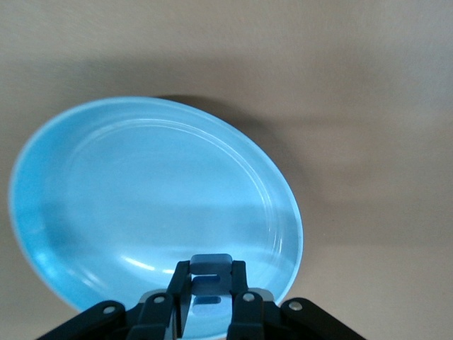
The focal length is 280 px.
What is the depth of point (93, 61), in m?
0.16
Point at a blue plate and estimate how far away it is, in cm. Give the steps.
Location: (129, 185)
Edges: (10, 207), (292, 195)
Apparent size = sqrt((292 - 10)^2 + (207 - 195)^2) = 282 px
Physical size: about 18.3 cm
Depth = focal length * physical size / apparent size = 280 * 18.3 / 282 = 18.2 cm
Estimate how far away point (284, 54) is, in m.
0.15
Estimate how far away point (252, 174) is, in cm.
17.5
